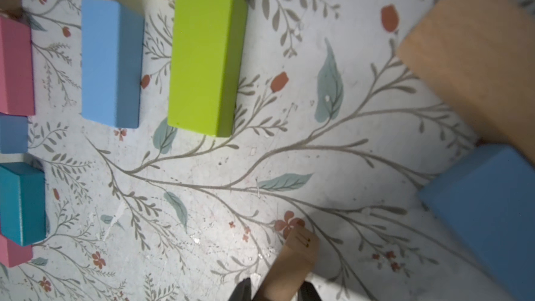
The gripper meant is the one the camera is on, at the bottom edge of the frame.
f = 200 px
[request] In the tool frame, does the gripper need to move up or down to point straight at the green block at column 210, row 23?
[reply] up
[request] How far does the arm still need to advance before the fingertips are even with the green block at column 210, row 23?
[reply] 4.6 cm
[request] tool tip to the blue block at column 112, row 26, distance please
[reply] 15.2 cm
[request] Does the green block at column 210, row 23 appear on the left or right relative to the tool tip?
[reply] left
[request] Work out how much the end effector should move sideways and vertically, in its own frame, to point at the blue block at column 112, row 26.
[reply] left by 8.8 cm / up by 10.6 cm
